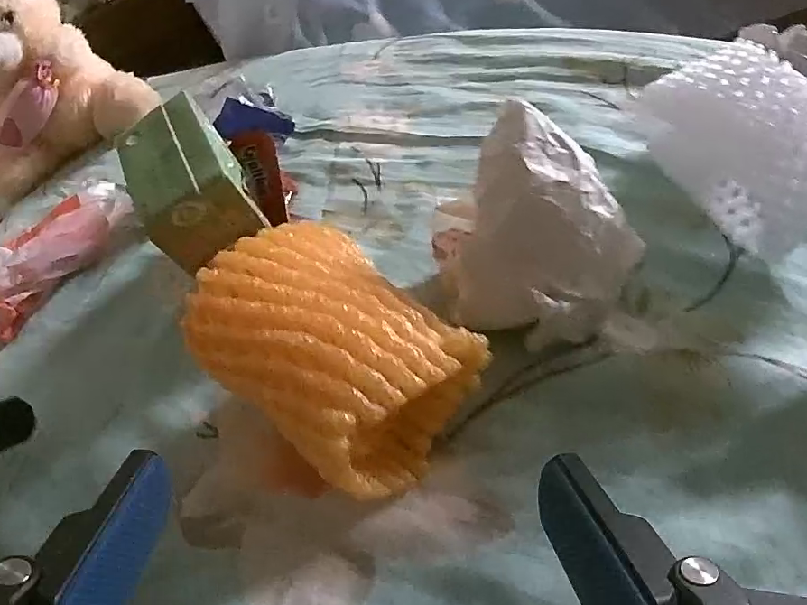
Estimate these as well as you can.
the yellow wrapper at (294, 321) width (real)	0.048 meters
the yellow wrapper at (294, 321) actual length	0.080 meters
